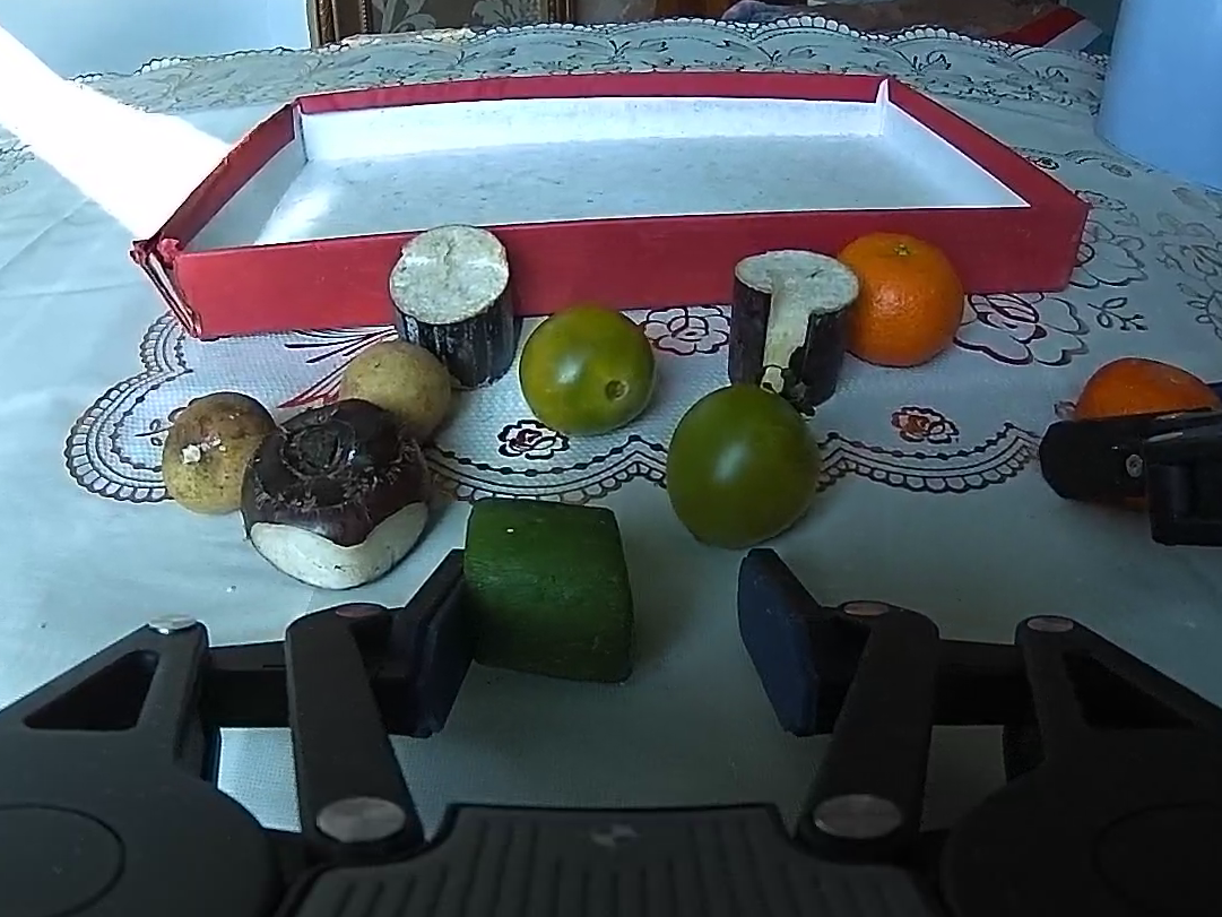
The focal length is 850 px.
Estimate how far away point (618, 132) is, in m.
0.414
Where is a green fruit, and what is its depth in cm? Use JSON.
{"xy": [588, 370], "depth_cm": 20.3}
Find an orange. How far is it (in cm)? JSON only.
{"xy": [901, 300], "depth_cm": 22.9}
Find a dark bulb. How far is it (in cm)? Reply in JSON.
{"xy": [336, 492], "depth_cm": 16.4}
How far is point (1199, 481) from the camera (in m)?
0.119
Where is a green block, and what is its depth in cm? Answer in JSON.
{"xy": [548, 594], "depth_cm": 13.4}
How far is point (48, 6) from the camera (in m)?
0.700
